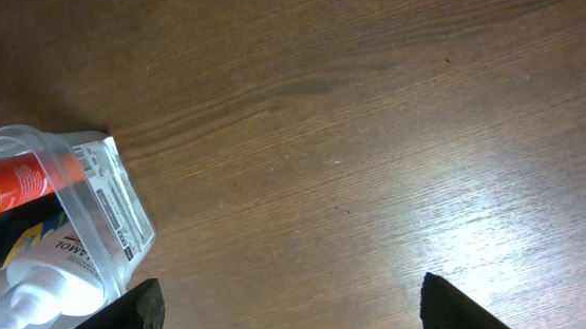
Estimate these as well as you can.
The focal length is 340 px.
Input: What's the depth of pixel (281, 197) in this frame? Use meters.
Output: The depth of pixel (281, 197) is 0.301 m.
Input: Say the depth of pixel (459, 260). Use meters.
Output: Pixel (459, 260) lies at roughly 0.317 m from the camera.
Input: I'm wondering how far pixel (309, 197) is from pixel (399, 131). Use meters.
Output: distance from pixel (399, 131) to pixel (309, 197) is roughly 0.095 m
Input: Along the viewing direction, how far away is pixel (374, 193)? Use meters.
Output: The camera sees pixel (374, 193) at a depth of 0.302 m.
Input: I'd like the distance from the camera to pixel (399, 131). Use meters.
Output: The range from the camera to pixel (399, 131) is 0.293 m.
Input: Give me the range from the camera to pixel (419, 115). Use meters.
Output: From the viewpoint of this photo, pixel (419, 115) is 0.290 m away.
